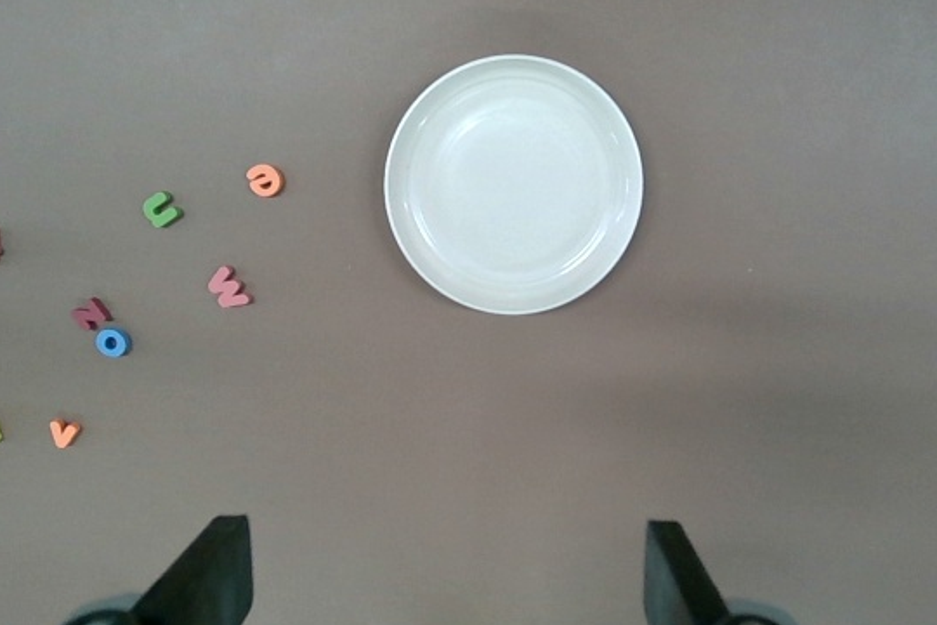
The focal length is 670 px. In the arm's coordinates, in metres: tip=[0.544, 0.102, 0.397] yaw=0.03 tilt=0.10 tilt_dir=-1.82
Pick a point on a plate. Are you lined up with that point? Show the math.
Plate: at (512, 184)
Where the gripper would land: (493, 263)
Offset right in the image ≈ 0.017 m
Offset up in the image ≈ 0.064 m
Image right, in the arm's axes = (cos(yaw), sin(yaw)) = (cos(0.03), sin(0.03)) = (1.000, 0.030)
Image up, in the arm's axes = (-sin(yaw), cos(yaw)) = (-0.030, 1.000)
Move = offset right · image right + offset up · image up = 0.017 · (1.000, 0.030) + 0.064 · (-0.030, 1.000) = (0.015, 0.065) m
Goal = tip + move = (0.544, 0.102) + (0.015, 0.065) = (0.559, 0.167) m
Length of the move = √(0.015² + 0.065²) = 0.067 m
Lined up (within 0.02 m)? 0.067 ≥ 0.02, so no
